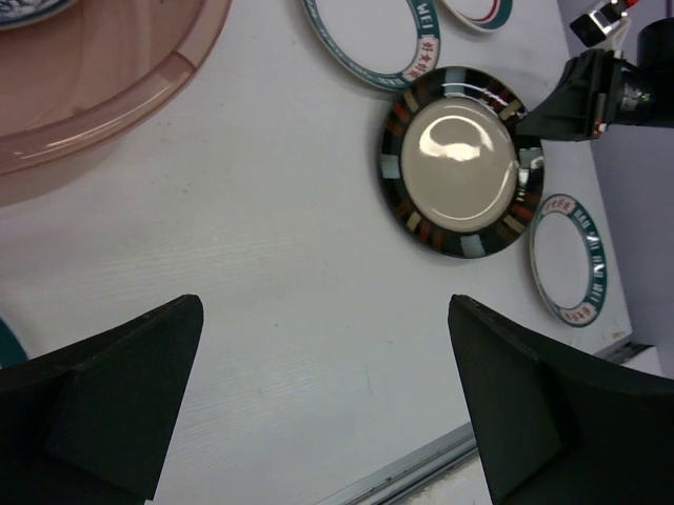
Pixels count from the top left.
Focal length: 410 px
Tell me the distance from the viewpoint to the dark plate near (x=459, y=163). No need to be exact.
Approx. 52 cm.

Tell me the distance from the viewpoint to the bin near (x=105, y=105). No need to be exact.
Approx. 17 cm.

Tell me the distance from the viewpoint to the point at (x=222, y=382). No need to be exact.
Approx. 33 cm.

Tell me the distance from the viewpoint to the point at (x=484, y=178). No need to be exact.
Approx. 54 cm.

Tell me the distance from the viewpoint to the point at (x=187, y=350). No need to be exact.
Approx. 14 cm.

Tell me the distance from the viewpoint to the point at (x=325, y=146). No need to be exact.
Approx. 42 cm.

